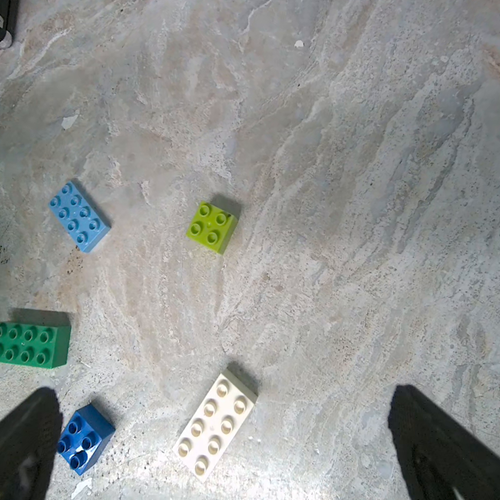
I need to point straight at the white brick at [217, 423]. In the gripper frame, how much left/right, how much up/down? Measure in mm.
It's 3 millimeters left and 162 millimeters down.
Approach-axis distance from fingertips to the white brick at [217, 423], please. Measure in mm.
That'd be 101 millimeters.
